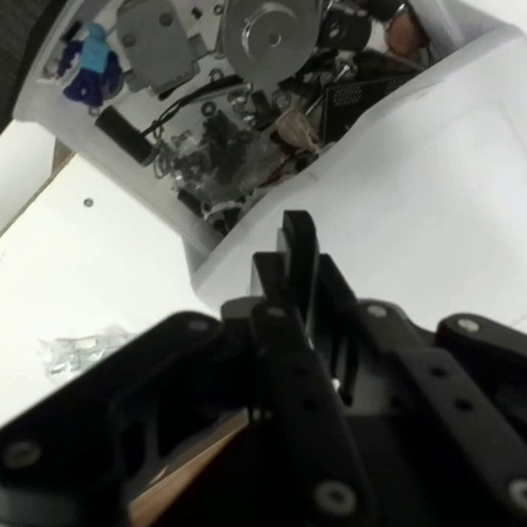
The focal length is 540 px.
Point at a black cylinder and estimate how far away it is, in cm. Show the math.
Location: (113, 123)
Edges: (101, 113), (153, 159)
Size in the image = √((153 − 101)² + (159 − 113)²) = 69 px
Actual size ≈ 3.4 cm
Depth = focal length × actual size / size in the image = 540 × 3.4 / 69 = 26.6 cm
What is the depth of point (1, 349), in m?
0.51
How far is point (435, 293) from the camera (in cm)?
28.7
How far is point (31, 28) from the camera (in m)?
1.08
